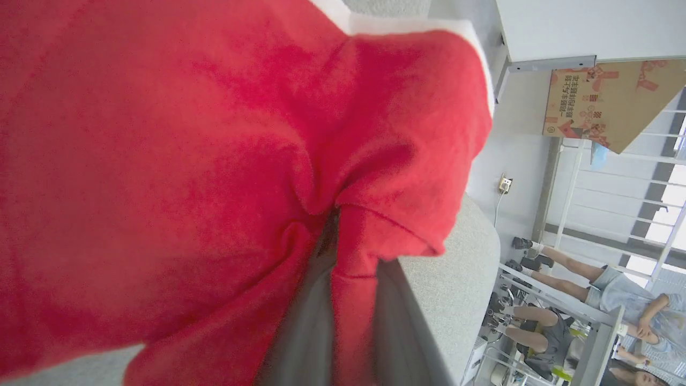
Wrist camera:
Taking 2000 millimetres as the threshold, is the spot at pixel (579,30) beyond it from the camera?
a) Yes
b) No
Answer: b) No
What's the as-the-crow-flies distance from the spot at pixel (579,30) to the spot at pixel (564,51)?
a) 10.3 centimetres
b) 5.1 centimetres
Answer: a) 10.3 centimetres
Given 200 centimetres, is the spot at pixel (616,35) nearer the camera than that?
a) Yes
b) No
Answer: a) Yes
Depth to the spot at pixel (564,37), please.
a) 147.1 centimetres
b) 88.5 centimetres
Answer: b) 88.5 centimetres
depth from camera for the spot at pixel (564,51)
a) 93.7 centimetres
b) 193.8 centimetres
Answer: a) 93.7 centimetres
